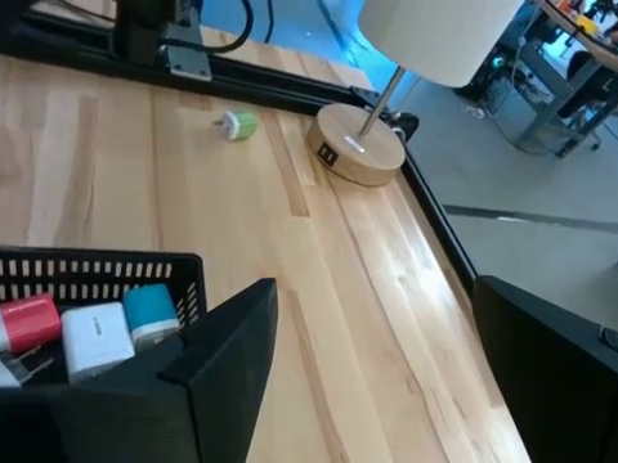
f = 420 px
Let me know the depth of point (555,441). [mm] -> 71 millimetres
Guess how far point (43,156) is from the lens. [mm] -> 406 millimetres
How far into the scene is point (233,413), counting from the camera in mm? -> 77 millimetres
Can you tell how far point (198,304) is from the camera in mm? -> 311 millimetres
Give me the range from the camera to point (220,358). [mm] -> 70 millimetres
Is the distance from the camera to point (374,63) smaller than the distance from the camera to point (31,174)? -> No
